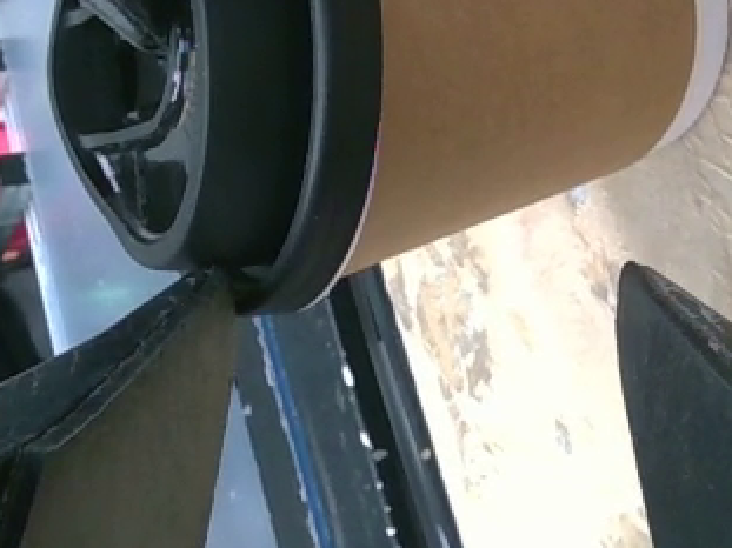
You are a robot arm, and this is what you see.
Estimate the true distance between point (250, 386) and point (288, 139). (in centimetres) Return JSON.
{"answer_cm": 31.3}
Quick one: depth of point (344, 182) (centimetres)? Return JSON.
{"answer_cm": 12.9}
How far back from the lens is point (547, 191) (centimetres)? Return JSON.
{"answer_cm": 17.1}
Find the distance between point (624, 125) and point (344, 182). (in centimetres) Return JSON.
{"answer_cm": 6.6}
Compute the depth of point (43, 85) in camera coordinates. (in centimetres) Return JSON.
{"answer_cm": 70.8}
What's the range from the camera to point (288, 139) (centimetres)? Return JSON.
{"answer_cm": 13.0}
